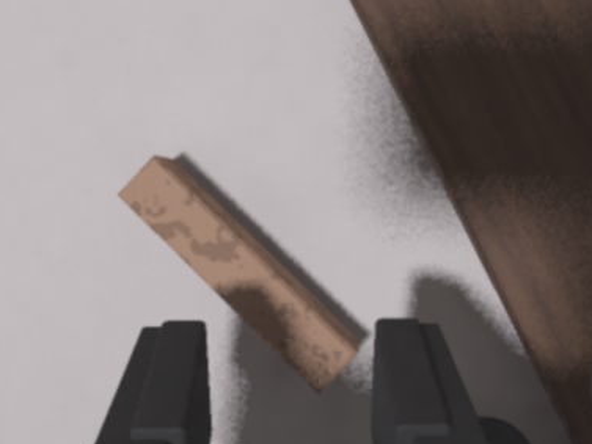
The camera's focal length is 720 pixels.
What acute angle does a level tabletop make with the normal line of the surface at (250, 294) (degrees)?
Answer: 90°
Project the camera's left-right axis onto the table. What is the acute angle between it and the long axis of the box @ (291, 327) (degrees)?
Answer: 43°
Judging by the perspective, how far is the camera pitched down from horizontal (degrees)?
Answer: 83°
